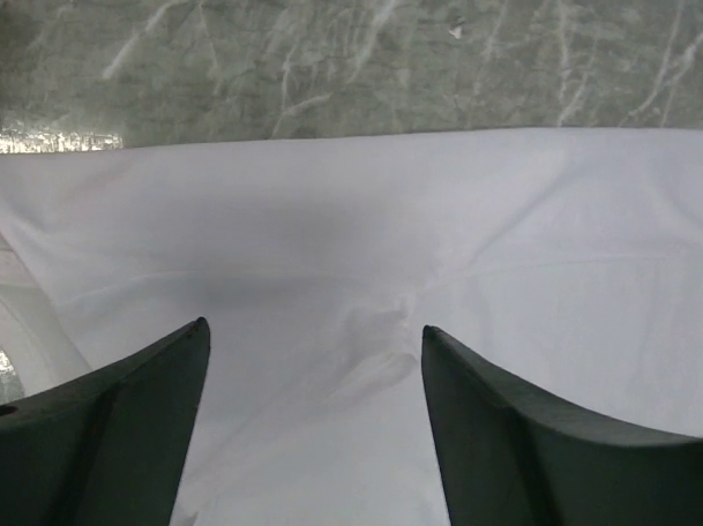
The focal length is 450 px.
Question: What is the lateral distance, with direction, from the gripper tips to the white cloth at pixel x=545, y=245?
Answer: 15.8 centimetres to the right, roughly.

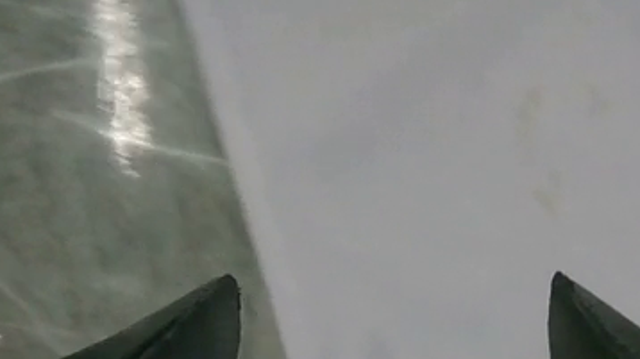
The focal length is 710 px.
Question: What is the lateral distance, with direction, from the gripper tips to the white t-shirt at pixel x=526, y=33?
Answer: 4.7 centimetres to the right, roughly.

